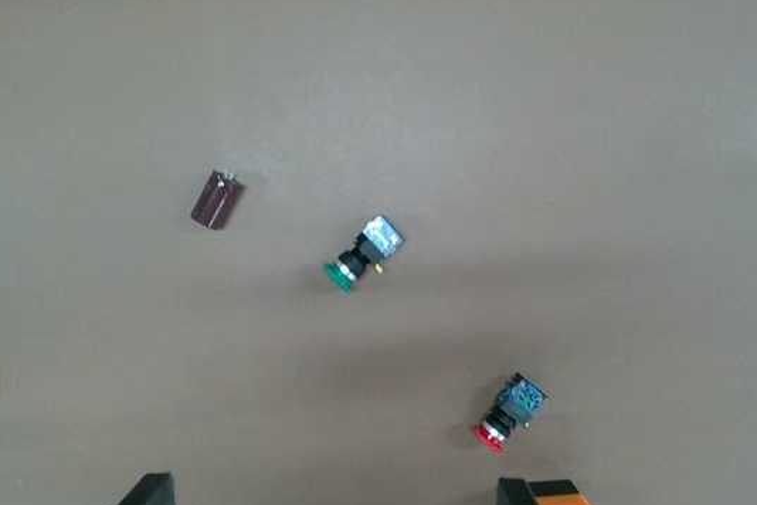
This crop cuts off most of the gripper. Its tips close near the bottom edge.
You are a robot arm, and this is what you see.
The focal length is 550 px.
> How far to the left or right of where the gripper is pointing is the red button near (508, 414)?
(A) 5.8 inches to the right (B) 5.8 inches to the left
A
> How much farther forward along the tool axis is the red button near (508, 414) than the fingertips?
(A) 141.4 inches (B) 66.9 inches (C) 31.7 inches (D) 15.0 inches
D
